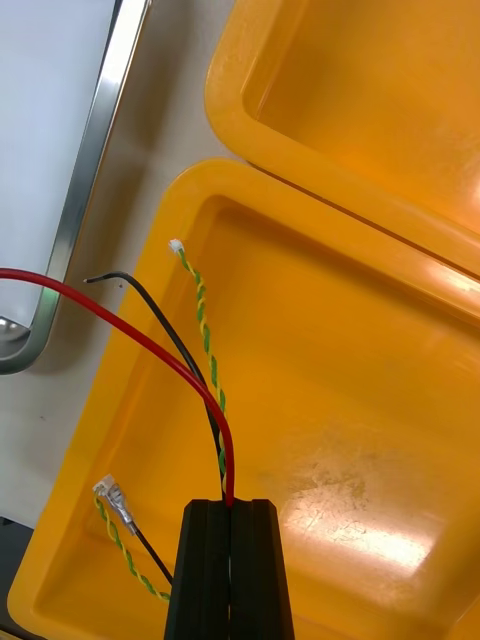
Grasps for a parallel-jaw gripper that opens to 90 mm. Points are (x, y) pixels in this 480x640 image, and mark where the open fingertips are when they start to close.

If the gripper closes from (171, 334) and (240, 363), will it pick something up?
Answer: No

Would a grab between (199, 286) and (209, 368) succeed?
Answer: Yes

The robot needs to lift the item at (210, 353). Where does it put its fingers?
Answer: [[202, 275], [209, 377]]

